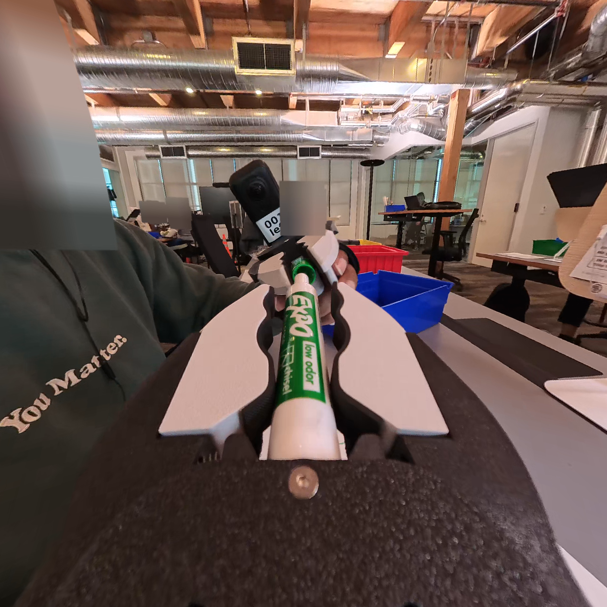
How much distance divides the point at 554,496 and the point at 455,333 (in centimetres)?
37.3

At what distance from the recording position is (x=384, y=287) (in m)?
0.743

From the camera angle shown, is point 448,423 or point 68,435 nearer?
point 448,423

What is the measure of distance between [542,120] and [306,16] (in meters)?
3.700

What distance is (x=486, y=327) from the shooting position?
605 mm

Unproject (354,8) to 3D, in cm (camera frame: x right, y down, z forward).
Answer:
(60.3, -350.4, 302.7)

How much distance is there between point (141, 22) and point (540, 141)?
5751mm

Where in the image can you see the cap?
(303, 270)

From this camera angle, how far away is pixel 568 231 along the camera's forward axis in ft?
5.572

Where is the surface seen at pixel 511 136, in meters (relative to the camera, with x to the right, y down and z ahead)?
(3.587, -2.893, 4.401)

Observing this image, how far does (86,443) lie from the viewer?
0.228m

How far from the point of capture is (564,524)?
215mm

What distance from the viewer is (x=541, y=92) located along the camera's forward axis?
3275 millimetres

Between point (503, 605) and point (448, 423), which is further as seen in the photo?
point (448, 423)

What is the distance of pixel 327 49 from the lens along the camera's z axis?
3394 mm

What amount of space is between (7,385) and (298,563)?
26.7 cm

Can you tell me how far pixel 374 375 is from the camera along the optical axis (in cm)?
7.7

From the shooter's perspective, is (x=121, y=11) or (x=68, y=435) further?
(x=121, y=11)
